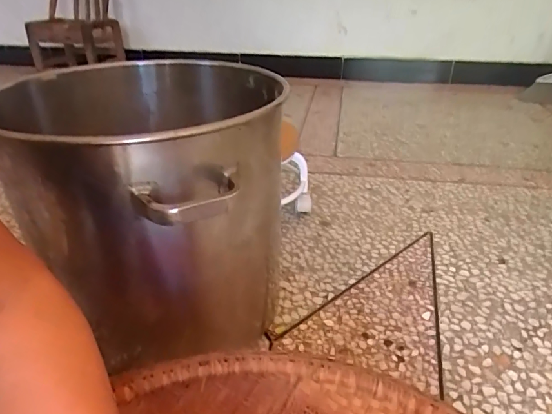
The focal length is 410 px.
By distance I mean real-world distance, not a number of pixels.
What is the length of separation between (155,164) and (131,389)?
25.6cm

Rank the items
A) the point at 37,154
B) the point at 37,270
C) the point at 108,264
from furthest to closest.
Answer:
the point at 108,264 > the point at 37,154 > the point at 37,270

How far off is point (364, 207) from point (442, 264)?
0.29 meters

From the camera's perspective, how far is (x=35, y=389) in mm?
268

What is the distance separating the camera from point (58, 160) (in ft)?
1.53

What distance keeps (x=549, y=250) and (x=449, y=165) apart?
0.54m

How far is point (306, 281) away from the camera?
82.8 centimetres

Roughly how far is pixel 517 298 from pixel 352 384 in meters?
0.56

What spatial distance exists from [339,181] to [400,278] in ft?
1.66

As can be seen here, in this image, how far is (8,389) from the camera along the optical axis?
10.46 inches

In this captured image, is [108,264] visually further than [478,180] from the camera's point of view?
No

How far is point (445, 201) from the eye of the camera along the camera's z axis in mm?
1121

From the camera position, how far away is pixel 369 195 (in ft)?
3.84

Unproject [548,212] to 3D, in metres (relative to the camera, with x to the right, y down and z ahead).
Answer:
(0.705, 0.014, 1.033)

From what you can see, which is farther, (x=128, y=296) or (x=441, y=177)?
(x=441, y=177)

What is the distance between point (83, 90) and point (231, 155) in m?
0.45

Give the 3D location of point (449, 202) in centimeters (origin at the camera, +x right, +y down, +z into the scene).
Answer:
(48.2, -1.3, 112.1)

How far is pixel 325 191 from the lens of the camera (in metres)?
1.21

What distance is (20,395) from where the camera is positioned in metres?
0.27

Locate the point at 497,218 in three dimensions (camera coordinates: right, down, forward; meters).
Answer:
(0.568, 0.031, 1.028)

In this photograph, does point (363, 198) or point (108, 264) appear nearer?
point (108, 264)

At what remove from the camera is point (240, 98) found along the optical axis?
792 mm

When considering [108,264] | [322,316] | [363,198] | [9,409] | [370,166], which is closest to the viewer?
[9,409]
